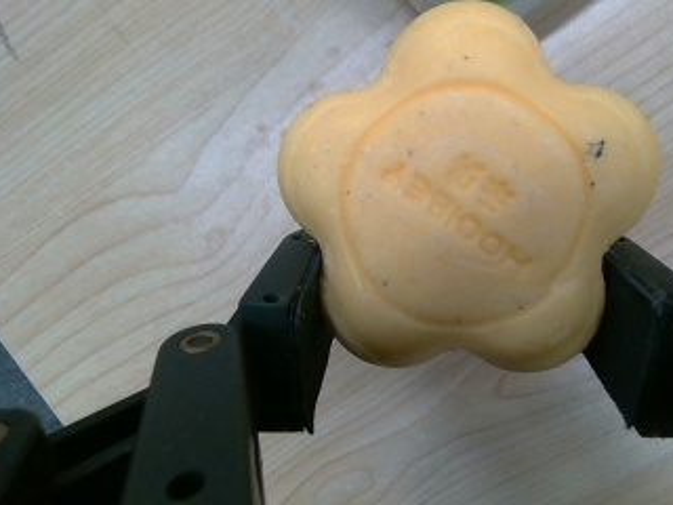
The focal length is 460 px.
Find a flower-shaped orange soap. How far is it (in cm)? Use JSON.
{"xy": [470, 173], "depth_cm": 6.9}
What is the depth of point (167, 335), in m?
0.161
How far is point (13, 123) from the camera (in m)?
0.154
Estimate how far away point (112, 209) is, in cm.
15.6
